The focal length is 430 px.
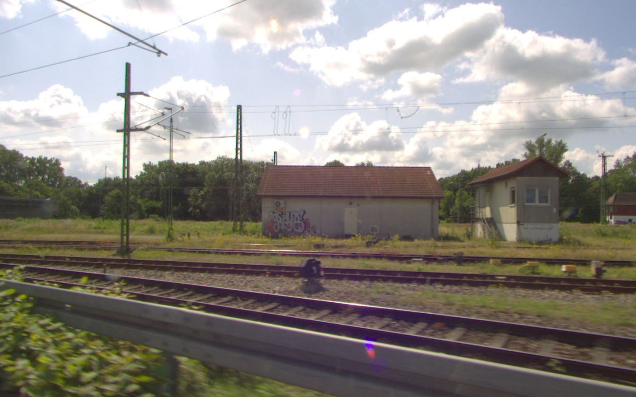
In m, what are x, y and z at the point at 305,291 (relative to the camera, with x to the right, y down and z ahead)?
(-0.28, 2.13, 10.32)

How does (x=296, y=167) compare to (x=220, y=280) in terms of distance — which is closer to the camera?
(x=220, y=280)

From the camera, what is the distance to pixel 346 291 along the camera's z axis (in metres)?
9.91

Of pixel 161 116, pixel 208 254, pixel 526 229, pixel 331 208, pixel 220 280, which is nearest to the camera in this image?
pixel 220 280

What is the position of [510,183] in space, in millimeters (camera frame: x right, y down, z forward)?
(14757, -1141, 32747)

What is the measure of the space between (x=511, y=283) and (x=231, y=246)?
1678cm

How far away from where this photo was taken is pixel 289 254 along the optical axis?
20.6 metres

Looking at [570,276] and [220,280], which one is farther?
[570,276]

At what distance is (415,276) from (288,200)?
2481 cm

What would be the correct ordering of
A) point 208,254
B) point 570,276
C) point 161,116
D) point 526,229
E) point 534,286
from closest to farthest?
1. point 534,286
2. point 570,276
3. point 208,254
4. point 161,116
5. point 526,229

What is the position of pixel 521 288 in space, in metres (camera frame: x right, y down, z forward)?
(5.15, 2.19, 10.73)

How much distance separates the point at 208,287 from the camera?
33.0ft

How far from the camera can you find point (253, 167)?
50742 mm

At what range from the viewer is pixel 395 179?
39.4m

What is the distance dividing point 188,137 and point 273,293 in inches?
604

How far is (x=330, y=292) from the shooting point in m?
10.2

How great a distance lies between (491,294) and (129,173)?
1719cm

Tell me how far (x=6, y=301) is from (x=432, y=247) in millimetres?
23690

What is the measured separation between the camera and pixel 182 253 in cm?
2062

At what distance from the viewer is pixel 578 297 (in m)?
9.86

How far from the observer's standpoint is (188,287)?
1046cm

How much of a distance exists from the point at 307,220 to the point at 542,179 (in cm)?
1863
